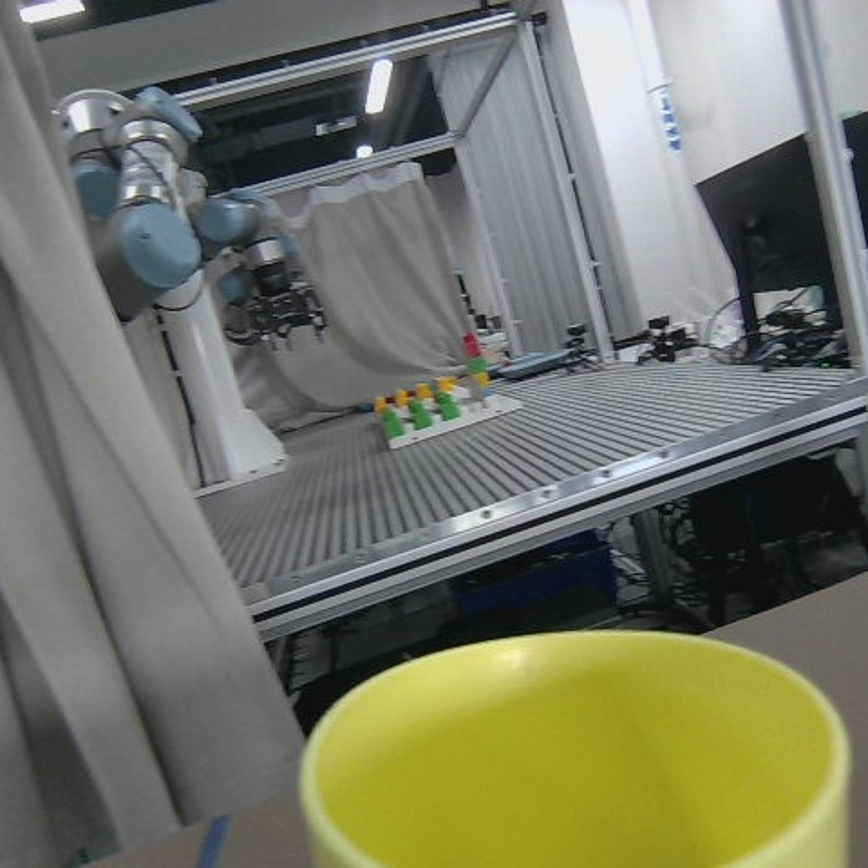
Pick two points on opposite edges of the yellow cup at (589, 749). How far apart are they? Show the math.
Physical size: about 7.8 cm
Edge pixels: (306, 749), (849, 749)
Size in the image = 849 - 306 = 543 px
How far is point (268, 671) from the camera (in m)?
0.929
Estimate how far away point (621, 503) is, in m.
1.055
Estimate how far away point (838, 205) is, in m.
1.061
